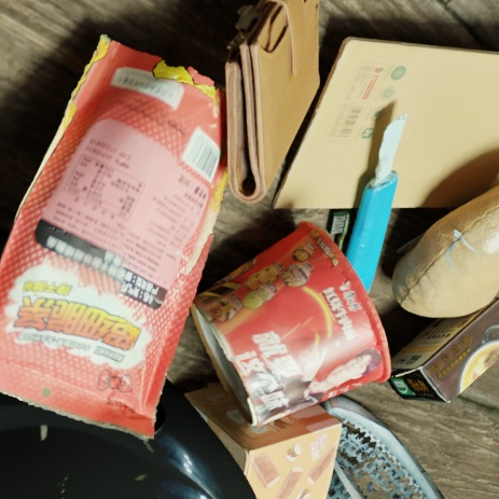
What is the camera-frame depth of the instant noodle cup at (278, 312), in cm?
74.4
